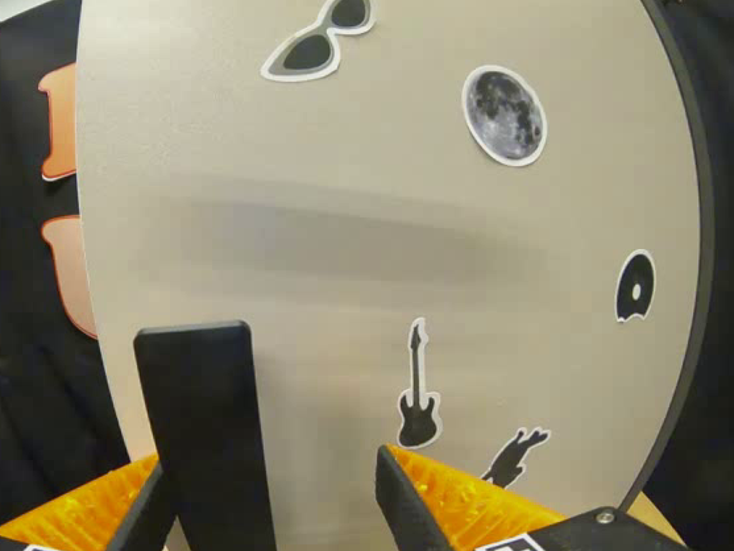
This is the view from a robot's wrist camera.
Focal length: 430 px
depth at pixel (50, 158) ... 25.4 in
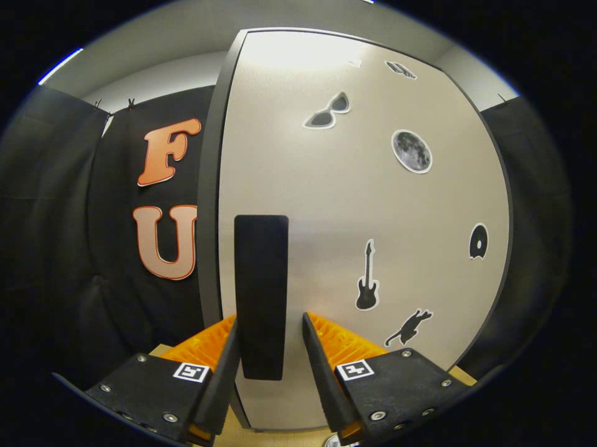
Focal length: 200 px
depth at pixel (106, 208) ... 21.0 in
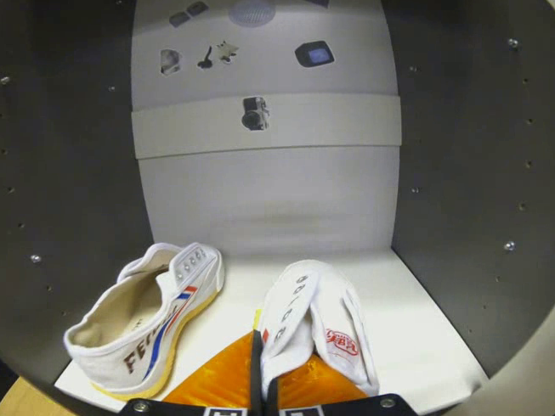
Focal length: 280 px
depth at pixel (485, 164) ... 6.4 in
